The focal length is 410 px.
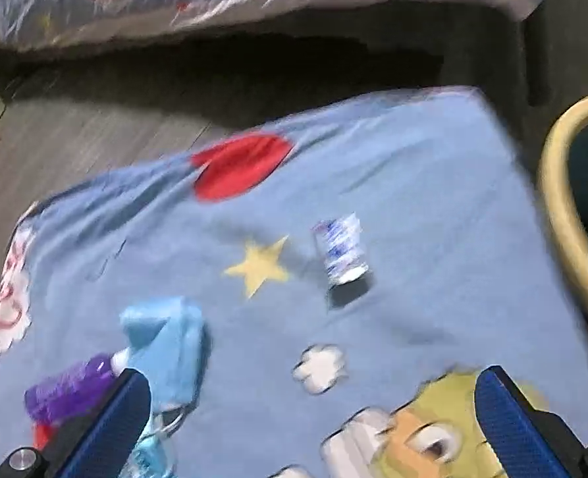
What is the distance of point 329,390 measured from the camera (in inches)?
9.37

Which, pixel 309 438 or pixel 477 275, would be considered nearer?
pixel 309 438

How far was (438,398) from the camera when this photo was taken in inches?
8.56

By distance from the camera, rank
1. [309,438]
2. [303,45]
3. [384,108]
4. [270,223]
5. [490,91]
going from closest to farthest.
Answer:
[309,438]
[270,223]
[384,108]
[490,91]
[303,45]

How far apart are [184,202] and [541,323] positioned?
29.4 centimetres

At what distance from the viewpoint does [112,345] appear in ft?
0.967

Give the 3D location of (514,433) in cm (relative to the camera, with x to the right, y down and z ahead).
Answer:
(5.3, 4.6, 7.9)

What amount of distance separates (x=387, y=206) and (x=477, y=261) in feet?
0.257

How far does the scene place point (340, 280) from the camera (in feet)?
0.846

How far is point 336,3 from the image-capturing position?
439mm

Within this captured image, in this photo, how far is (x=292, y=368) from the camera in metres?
0.252

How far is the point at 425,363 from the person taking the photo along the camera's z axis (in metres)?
0.230

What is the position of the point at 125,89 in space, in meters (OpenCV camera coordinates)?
(-0.443, -0.397, 0.950)

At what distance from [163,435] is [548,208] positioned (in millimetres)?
306

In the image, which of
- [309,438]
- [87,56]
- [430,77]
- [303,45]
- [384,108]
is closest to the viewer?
[309,438]

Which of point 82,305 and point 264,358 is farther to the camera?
point 82,305

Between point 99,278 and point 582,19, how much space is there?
117.3 cm

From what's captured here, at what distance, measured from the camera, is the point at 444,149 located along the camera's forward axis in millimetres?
305

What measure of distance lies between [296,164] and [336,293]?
0.396 feet

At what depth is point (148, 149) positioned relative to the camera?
78.7 cm

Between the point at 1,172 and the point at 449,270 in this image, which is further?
the point at 1,172

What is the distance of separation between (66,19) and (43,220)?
0.750 meters

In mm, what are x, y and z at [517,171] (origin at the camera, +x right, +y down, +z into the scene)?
(174, -55, 281)
